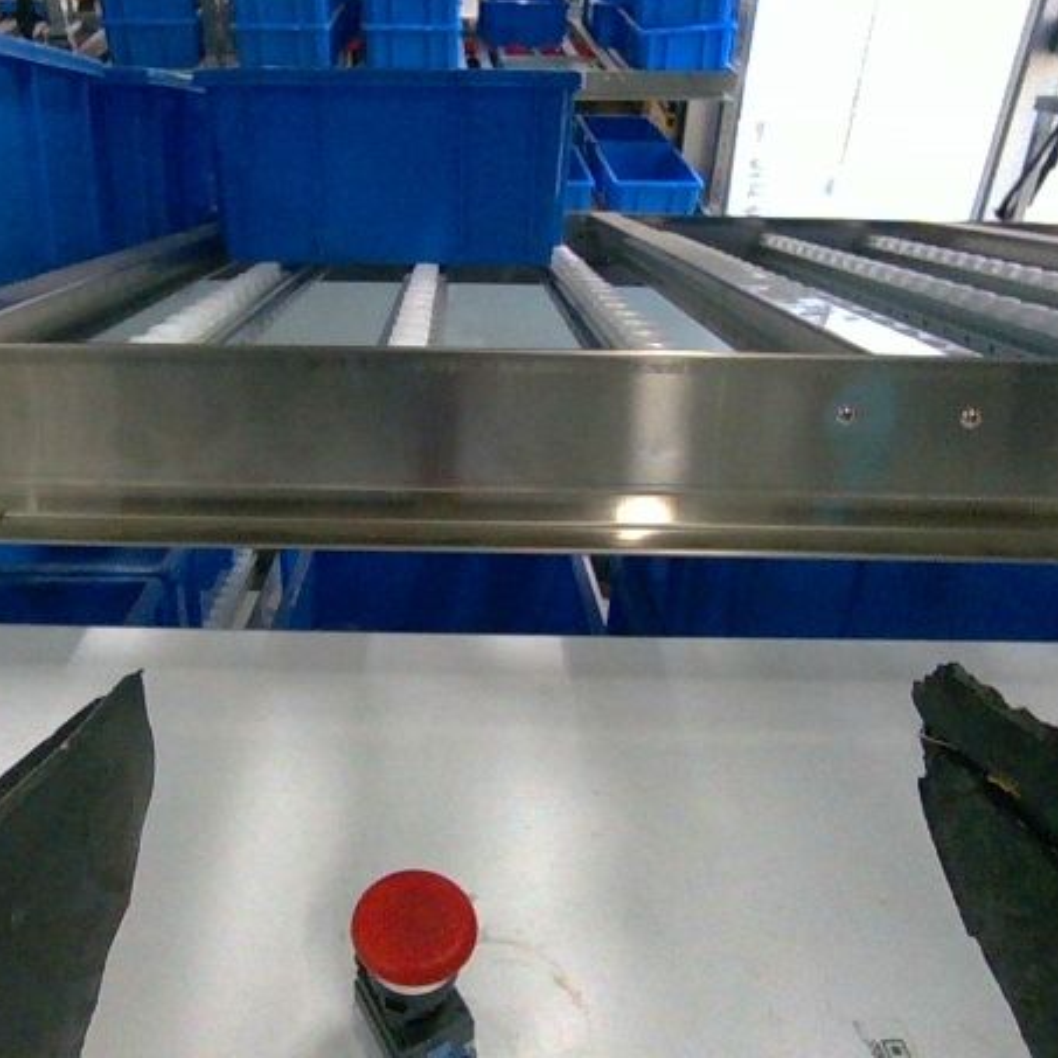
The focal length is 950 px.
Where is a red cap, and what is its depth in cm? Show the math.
Position in the image: (414, 928)
Edge pixels: (353, 916), (474, 940)
Apparent span = sqrt((474 - 353)**2 + (940 - 916)**2) = 123 px
Actual span ~ 3.7 cm
Depth = focal length * actual span / apparent span = 950 * 3.7 / 123 = 28.6 cm
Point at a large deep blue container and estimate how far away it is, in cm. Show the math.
Position in the image: (447, 169)
Edge pixels: (219, 165), (560, 168)
Apparent span = sqrt((560 - 219)**2 + (168 - 165)**2) = 341 px
Actual span ~ 31.0 cm
Depth = focal length * actual span / apparent span = 950 * 31.0 / 341 = 86.4 cm
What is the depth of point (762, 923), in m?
0.36
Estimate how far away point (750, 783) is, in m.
0.42
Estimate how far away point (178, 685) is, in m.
0.47
